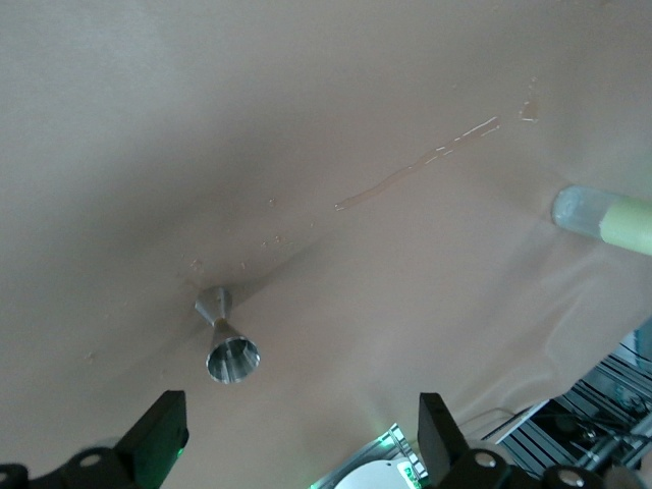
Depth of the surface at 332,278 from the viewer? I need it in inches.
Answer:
The surface at 332,278 sits about 20 in away.
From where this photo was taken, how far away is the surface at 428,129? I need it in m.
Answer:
0.49 m.
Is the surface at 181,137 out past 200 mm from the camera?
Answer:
yes
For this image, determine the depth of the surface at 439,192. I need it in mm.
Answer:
Around 534 mm.
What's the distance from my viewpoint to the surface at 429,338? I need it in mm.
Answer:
About 626 mm.
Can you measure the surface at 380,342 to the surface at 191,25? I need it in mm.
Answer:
About 460 mm.
